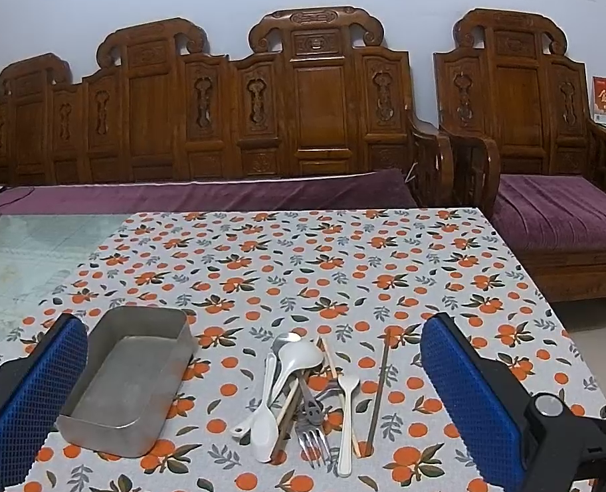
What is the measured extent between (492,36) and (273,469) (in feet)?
5.300

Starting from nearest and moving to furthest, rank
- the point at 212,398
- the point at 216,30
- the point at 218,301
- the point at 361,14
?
1. the point at 212,398
2. the point at 218,301
3. the point at 361,14
4. the point at 216,30

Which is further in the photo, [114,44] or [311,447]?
[114,44]

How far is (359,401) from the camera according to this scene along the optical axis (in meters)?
0.442

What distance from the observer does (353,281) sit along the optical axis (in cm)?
66.8

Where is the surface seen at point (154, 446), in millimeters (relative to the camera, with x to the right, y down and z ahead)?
(-151, 220, 381)

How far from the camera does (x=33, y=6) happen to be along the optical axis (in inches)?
56.77

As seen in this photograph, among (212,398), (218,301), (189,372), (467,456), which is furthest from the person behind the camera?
(218,301)

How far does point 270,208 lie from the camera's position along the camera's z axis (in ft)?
4.195

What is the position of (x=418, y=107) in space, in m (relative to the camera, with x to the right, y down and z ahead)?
(0.473, -0.537, 1.524)

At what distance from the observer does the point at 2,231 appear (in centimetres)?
90.9

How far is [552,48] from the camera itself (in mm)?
1317

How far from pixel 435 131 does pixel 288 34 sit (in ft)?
2.355

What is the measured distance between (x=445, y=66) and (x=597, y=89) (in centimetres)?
72.7

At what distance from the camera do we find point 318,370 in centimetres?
49.1

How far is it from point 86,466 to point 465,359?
0.415 metres

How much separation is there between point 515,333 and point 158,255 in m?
0.650

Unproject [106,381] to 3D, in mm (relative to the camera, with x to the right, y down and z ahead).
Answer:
(-244, 179, 460)

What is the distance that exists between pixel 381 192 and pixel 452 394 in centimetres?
127.3

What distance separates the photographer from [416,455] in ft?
1.200

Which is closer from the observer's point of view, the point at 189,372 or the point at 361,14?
the point at 189,372

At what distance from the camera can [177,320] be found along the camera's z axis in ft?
1.716
